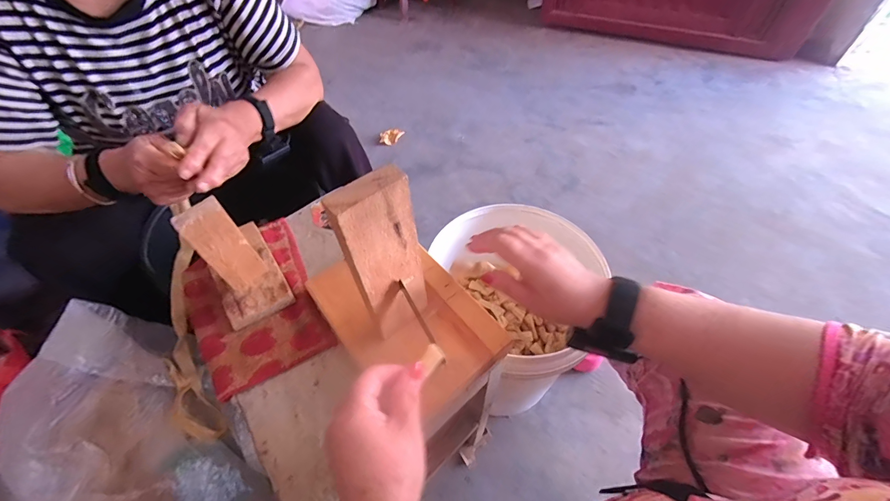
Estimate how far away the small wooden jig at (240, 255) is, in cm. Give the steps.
Edges: (184, 203), (256, 321)
Actual size ≈ 15.4 cm
Size in pixels = √((256 - 184)² + (321 - 203)²) = 138 px
Focal length ≈ 370 px
Distance from the camera = focal length · actual size / size in pixels = 370 · 15.4 / 138 = 41.3 cm
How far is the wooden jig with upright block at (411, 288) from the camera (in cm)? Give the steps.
Edges: (330, 192), (460, 394)
Actual size ≈ 21.2 cm
Size in pixels = √((460 - 330)² + (394 - 192)²) = 240 px
Distance from the camera = focal length · actual size / size in pixels = 370 · 21.2 / 240 = 32.7 cm
